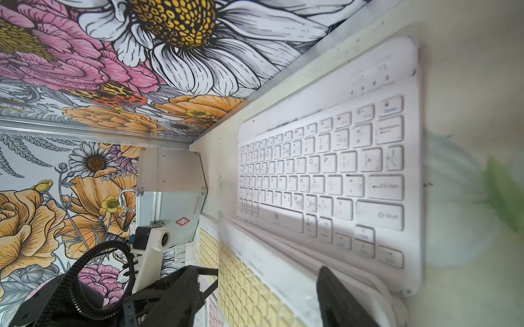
1. what's the side-to-side gap from the fingers to the white keypad at [326, 175]
Tell me briefly.
Just about 6.2cm to the right.
2. wrist view, how much up or down to line the jaws with the white keypad at [326, 175]? Tell me briefly.
Target offset 1.0cm up.
3. How far to go forward till I'm level with the white keypad at [326, 175]? Tell me briefly.
Roughly 8.6cm ahead of the tips.
